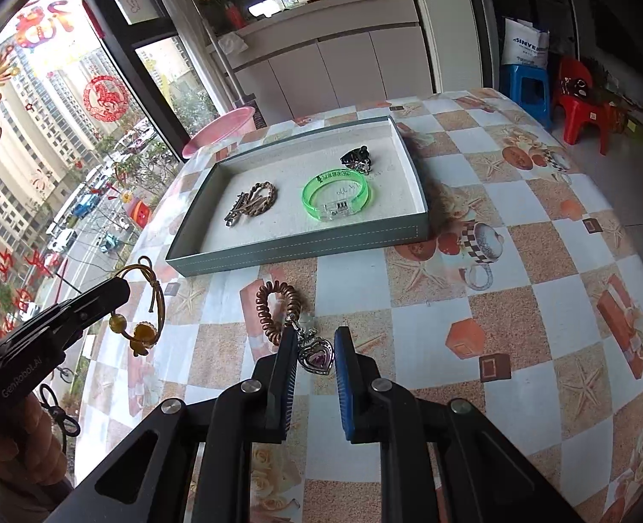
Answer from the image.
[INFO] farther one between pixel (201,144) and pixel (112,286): pixel (201,144)
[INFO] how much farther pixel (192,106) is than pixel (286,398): 113.2 centimetres
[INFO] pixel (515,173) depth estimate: 23.9 centimetres
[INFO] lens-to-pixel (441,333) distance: 17.5 centimetres
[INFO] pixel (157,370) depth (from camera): 22.6 centimetres
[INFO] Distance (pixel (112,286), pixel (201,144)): 127.3 centimetres
